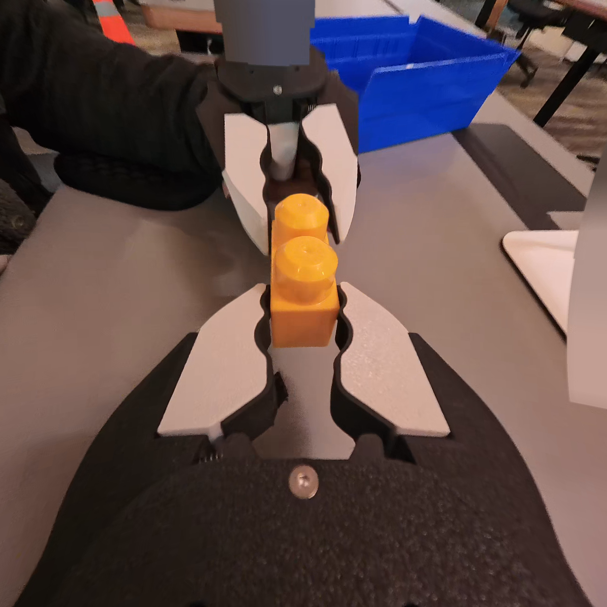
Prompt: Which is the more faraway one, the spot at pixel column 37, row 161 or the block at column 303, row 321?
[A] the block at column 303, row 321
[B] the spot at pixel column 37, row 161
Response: B

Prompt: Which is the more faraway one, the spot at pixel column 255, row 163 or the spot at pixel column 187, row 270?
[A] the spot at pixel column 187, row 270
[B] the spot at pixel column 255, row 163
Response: A

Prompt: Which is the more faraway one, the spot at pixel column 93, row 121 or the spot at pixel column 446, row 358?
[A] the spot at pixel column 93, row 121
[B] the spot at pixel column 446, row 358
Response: A

